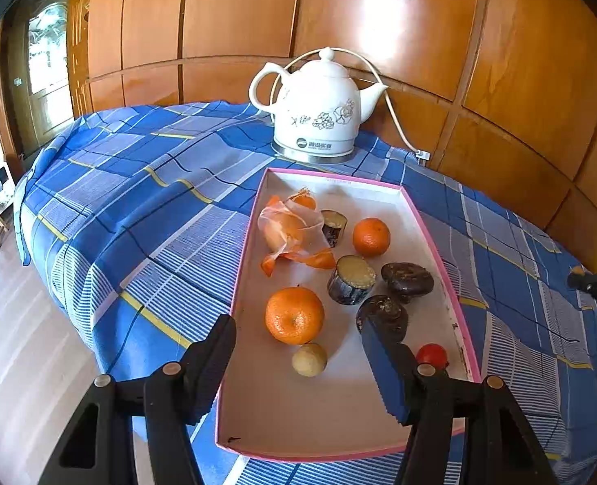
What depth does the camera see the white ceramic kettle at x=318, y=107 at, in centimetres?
roughly 34.2 centimetres
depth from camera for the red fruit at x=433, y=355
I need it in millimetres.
roughly 158 millimetres
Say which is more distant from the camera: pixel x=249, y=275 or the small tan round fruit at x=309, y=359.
pixel x=249, y=275
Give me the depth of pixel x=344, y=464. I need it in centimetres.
roughly 12.1 centimetres
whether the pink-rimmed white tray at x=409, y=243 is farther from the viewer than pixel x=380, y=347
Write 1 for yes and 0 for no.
1
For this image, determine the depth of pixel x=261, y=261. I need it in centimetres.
roughly 22.5 centimetres
